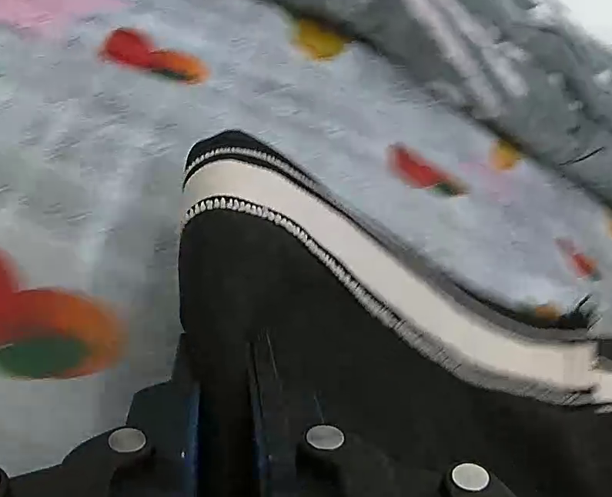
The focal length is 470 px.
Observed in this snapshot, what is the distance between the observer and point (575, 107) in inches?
18.43

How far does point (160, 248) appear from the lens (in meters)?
0.213

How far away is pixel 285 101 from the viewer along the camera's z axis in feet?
1.198

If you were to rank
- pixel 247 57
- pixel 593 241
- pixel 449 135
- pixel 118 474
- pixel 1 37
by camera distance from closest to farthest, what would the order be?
pixel 118 474, pixel 1 37, pixel 247 57, pixel 449 135, pixel 593 241

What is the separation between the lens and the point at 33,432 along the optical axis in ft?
0.441

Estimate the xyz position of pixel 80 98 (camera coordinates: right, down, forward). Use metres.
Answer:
(-0.131, -0.089, 0.248)

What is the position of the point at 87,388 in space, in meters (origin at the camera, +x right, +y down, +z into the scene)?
(-0.077, 0.052, 0.155)

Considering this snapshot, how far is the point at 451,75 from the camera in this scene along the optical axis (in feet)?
1.422

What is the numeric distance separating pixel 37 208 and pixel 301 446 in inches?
6.83

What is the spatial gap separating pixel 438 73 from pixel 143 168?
1.056ft

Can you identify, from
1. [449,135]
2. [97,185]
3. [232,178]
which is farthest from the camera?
[449,135]

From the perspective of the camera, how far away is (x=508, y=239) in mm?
409

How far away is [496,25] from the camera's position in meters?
0.430

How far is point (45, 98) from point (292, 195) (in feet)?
0.560

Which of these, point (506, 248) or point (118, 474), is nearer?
point (118, 474)

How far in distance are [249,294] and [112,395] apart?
0.237 feet

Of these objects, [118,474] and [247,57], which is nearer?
[118,474]

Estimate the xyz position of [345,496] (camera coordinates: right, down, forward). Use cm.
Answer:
(0.7, 3.7, 6.4)

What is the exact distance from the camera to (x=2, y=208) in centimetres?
18.0

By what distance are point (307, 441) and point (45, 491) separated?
4.4 centimetres

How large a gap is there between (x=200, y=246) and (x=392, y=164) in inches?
10.74

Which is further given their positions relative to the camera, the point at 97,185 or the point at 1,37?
the point at 1,37

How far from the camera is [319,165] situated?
1.071 feet
